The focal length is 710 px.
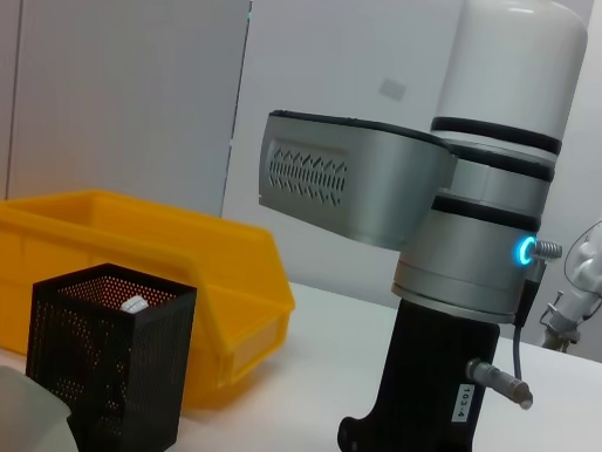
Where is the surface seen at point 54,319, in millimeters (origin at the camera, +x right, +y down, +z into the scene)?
(-142, 54, 412)

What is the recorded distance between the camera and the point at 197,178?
88.0cm

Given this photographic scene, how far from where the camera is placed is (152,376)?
427mm

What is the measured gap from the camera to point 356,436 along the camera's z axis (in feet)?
1.15

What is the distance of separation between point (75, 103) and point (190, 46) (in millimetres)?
204

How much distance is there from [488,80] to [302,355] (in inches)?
16.53

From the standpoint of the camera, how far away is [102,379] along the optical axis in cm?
40.7

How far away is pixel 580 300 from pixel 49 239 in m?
1.76

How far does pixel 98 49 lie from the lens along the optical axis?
63.8 centimetres

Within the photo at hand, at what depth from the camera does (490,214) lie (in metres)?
0.31

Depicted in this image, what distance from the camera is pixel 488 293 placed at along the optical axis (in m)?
0.31

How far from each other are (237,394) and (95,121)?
0.925ft

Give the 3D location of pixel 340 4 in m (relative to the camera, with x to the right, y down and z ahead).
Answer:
(0.048, -0.273, 0.886)

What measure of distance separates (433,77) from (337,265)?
26.4 cm

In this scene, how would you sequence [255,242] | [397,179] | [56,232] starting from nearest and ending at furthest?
[397,179] < [56,232] < [255,242]

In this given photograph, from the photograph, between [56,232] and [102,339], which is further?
[56,232]

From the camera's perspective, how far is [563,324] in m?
2.07

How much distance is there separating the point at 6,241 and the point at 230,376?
0.671ft

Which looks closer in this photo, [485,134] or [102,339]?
[485,134]

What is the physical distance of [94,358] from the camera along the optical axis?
1.335 ft

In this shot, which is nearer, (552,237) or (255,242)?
(255,242)

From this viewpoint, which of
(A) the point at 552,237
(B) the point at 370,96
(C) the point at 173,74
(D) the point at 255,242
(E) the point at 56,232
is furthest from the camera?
(A) the point at 552,237

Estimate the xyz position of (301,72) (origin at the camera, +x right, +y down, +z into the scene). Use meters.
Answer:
(0.001, -0.196, 0.911)
